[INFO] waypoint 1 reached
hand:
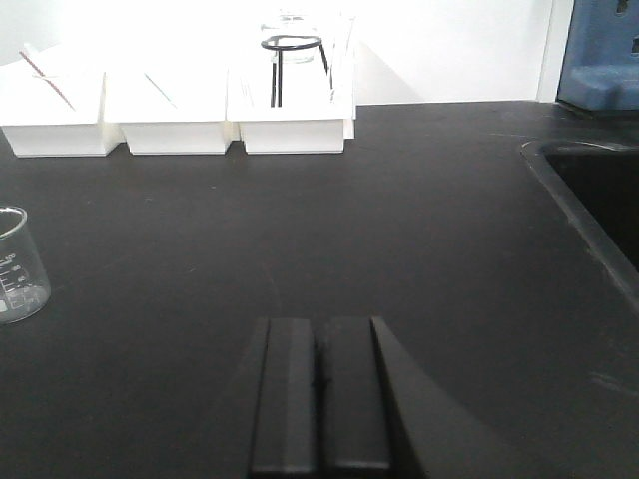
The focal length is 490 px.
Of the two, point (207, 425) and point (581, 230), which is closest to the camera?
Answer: Point (207, 425).
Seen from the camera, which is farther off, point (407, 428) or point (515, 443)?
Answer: Point (515, 443).
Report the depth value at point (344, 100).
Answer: 0.635 m.
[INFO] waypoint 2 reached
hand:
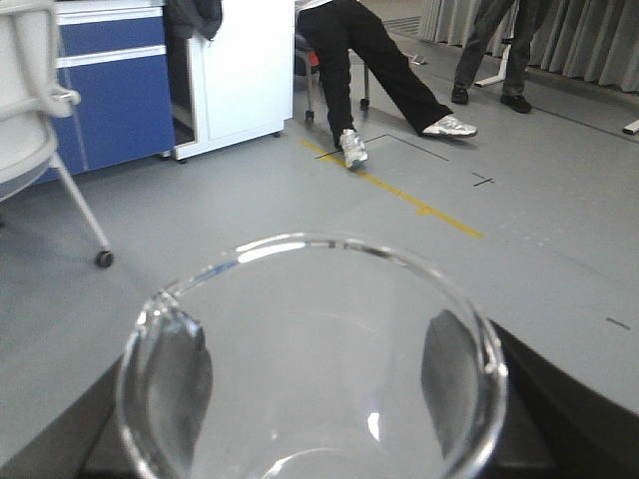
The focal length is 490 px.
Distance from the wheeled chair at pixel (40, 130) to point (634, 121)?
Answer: 3.335 m.
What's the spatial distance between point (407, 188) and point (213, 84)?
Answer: 1.013 m.
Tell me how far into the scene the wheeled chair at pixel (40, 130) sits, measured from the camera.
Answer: 1.406 m.
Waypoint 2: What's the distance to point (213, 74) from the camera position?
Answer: 2.240 m.
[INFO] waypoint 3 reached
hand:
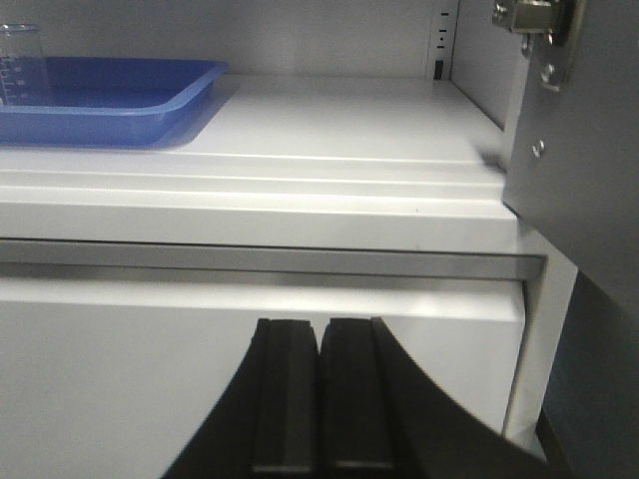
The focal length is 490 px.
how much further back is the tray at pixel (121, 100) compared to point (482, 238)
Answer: 0.250 m.
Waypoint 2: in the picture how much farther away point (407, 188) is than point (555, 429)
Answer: 2.195 m.
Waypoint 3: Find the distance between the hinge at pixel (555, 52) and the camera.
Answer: 0.241 m.
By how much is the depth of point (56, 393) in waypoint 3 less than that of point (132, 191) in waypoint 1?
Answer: 0.258 m.
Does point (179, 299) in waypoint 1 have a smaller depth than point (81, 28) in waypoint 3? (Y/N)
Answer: Y.
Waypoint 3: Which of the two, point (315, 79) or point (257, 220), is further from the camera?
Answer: Point (315, 79).
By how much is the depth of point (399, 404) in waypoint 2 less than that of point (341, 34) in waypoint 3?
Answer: 0.558 m.
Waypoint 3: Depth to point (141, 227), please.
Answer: 0.294 m.
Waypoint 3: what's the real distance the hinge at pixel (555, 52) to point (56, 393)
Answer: 0.367 m.
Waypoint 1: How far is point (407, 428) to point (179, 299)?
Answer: 0.360 m.
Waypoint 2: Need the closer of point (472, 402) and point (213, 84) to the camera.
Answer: Point (472, 402).
